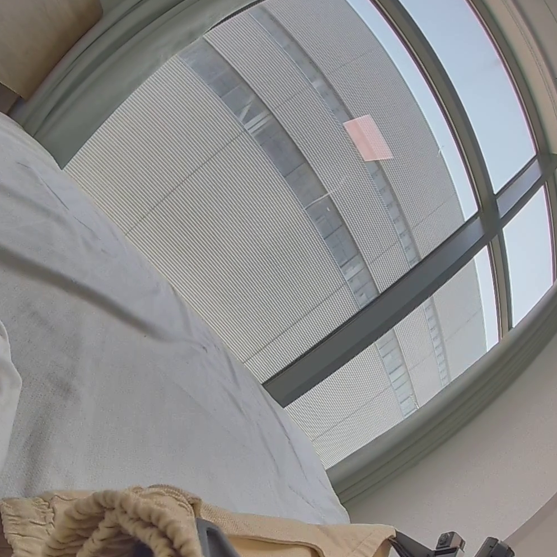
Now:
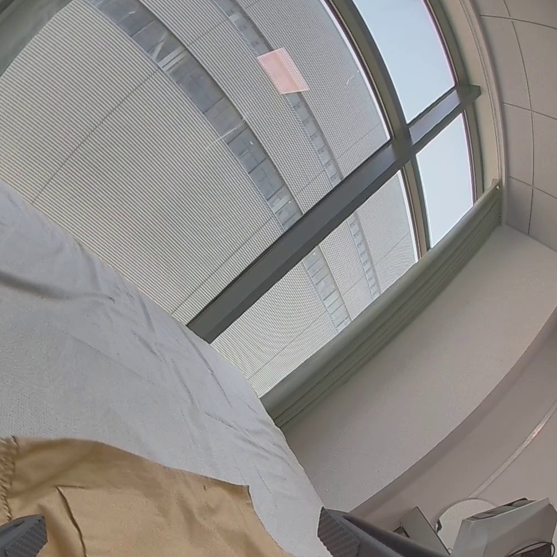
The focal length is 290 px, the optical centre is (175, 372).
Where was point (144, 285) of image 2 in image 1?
[226, 339]
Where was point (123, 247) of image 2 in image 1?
[212, 297]
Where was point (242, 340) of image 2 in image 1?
[316, 408]
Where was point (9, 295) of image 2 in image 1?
[116, 326]
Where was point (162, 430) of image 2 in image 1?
[254, 503]
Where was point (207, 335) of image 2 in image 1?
[283, 399]
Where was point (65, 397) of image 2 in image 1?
[169, 454]
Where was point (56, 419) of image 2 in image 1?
[160, 480]
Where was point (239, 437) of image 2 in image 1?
[315, 516]
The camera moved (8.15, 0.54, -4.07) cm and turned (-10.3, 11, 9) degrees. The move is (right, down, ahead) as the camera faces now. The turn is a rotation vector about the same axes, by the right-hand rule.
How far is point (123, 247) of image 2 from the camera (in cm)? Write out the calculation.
Match in image 1: (212, 297)
Lens distortion: too large to triangulate
Estimated depth ≈ 115.1 cm
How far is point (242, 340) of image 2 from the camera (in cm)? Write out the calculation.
Match in image 1: (316, 408)
Lens distortion: too large to triangulate
Estimated depth ≈ 158.8 cm
